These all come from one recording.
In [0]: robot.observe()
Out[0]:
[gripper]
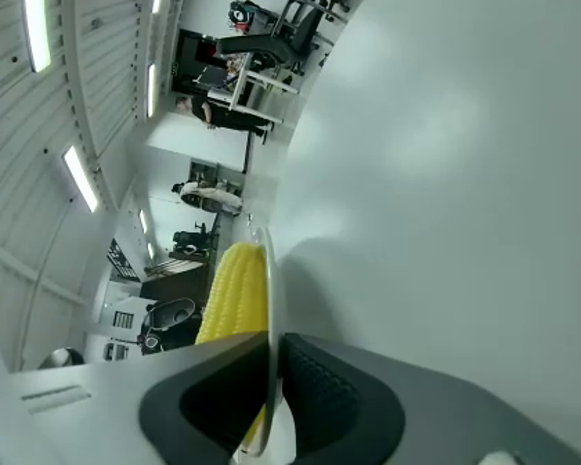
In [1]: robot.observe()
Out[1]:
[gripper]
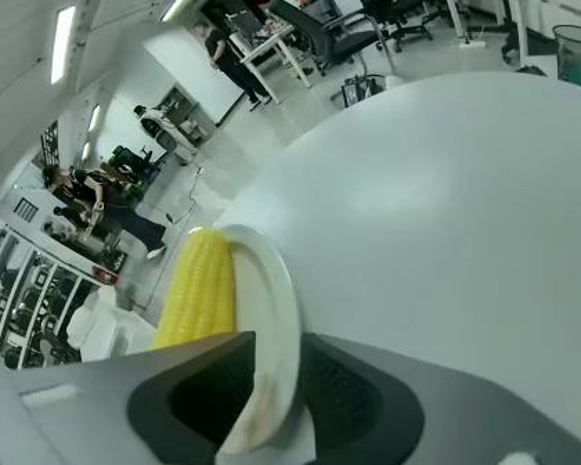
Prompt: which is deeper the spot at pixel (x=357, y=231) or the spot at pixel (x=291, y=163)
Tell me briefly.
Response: The spot at pixel (x=291, y=163) is farther.

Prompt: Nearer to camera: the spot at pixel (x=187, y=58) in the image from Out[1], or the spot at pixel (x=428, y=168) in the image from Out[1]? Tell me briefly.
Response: The spot at pixel (x=428, y=168) in the image from Out[1] is nearer the lens.

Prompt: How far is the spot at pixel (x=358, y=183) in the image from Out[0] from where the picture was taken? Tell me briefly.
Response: Depth: 0.12 m.

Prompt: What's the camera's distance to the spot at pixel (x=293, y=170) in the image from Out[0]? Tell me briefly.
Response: Its depth is about 0.20 m.

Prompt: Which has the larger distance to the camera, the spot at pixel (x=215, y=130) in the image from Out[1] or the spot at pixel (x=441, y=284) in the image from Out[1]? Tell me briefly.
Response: It would be the spot at pixel (x=215, y=130) in the image from Out[1].

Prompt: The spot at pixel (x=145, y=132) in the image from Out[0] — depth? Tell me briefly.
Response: Roughly 3.63 m from the viewpoint.

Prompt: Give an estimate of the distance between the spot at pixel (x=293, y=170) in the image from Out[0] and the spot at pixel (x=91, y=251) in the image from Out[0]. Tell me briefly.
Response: I'd say 4.62 m.

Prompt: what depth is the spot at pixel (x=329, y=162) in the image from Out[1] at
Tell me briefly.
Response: Its depth is about 0.17 m.

